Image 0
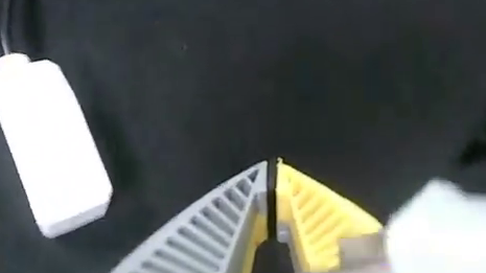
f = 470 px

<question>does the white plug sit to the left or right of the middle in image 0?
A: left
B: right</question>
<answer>A</answer>
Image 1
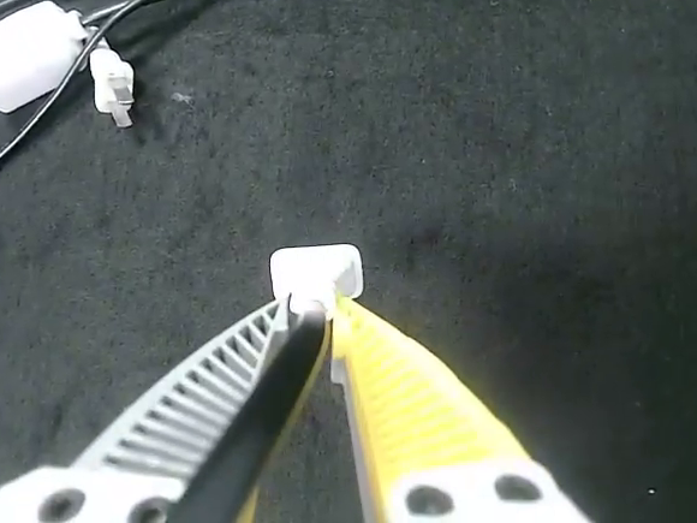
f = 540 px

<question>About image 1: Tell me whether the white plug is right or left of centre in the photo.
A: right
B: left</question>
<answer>B</answer>
